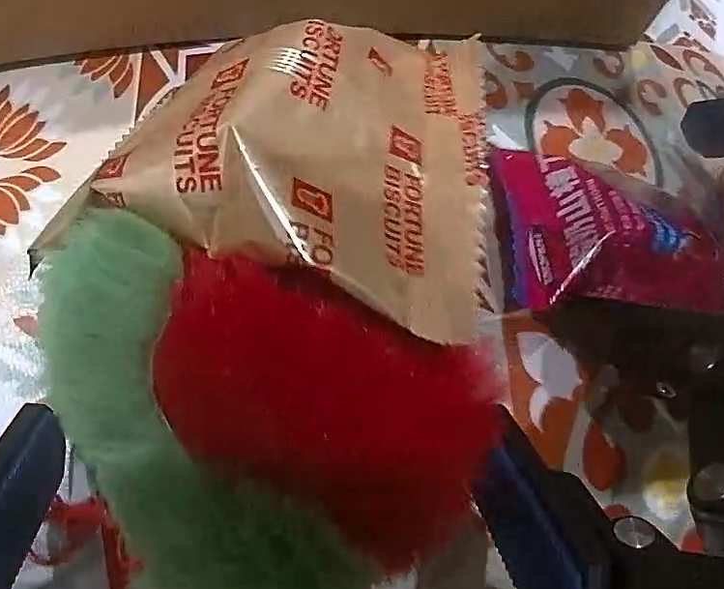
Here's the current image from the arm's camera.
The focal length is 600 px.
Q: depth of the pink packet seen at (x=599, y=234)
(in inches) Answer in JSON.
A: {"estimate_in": 5.1}
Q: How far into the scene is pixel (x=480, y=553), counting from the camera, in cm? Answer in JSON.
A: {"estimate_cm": 13.0}
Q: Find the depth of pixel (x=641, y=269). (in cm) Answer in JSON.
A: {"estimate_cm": 12.6}
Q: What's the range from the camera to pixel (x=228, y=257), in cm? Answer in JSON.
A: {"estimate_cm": 8.1}
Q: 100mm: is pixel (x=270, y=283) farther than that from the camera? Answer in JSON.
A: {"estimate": false}
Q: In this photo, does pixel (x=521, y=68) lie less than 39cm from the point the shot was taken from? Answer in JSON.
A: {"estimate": true}
